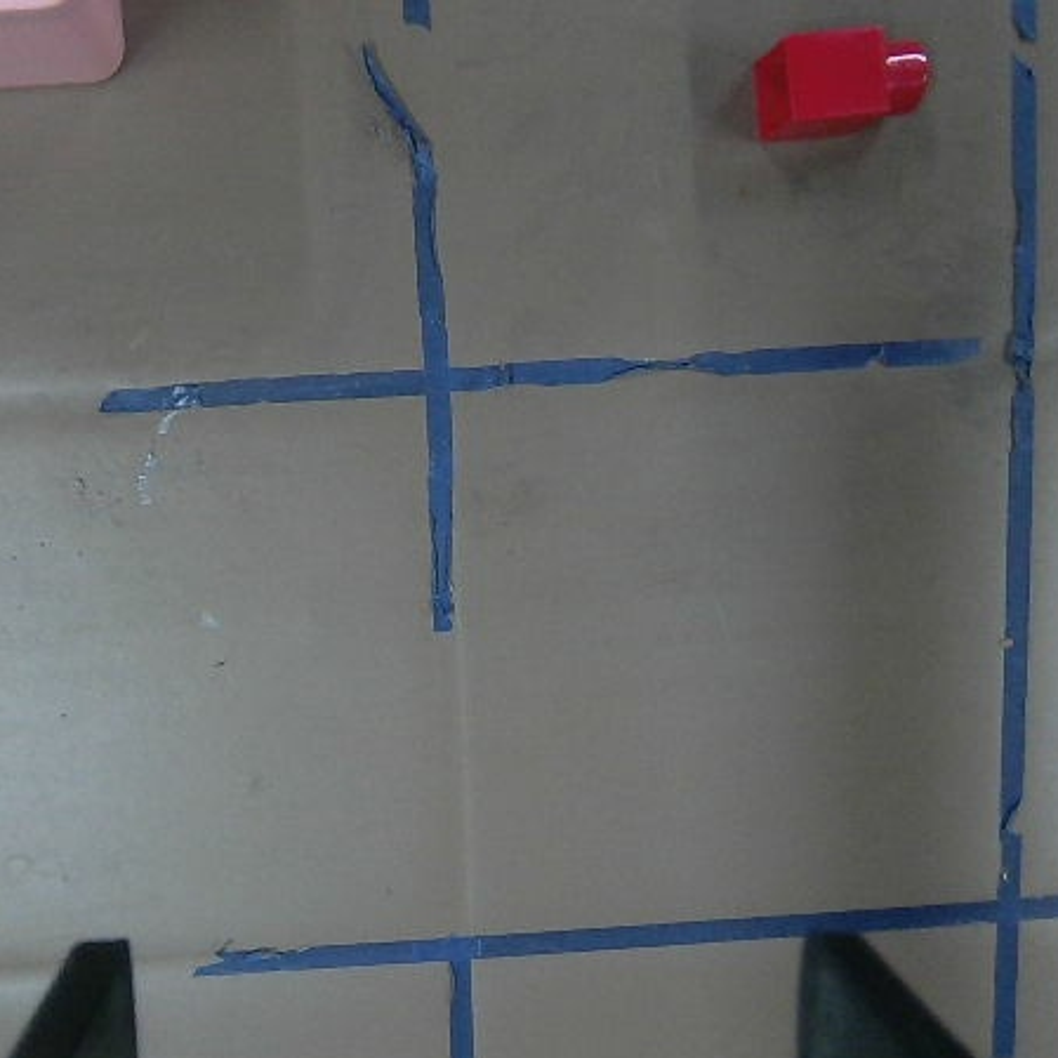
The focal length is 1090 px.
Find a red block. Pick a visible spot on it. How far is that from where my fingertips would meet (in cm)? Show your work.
Where the fingertips would meet: pixel (461, 963), depth ≈ 16.0 cm
Red block: pixel (832, 83), depth ≈ 39.1 cm
Ahead = object depth − fingertip depth = 39.1 − 16.0 = 23.1 cm
Right of the fingertips ≈ 15.1 cm
Down from the fingertips ≈ -23.2 cm
Straight-line distance = √(ahead² + right² + down²) = √(23.1² + 15.1² + (-23.2)²) = 36.1 cm
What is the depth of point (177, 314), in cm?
42.7
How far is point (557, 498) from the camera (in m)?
0.44
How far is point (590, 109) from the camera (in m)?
0.42
